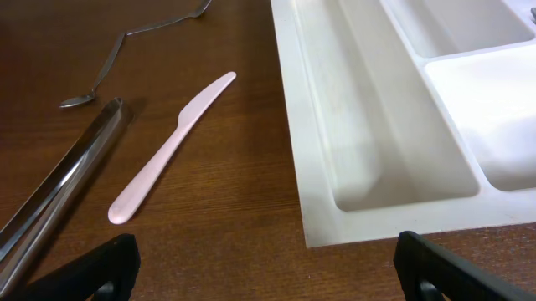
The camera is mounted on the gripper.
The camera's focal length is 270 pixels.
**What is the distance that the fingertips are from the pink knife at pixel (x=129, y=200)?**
16.6 cm

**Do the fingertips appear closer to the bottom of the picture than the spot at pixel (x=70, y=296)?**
no

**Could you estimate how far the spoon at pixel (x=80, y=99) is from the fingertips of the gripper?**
30.2 cm

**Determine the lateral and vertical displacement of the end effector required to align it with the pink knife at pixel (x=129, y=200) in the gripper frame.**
11.2 cm left, 5.9 cm down

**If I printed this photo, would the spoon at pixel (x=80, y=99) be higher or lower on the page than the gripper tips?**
higher

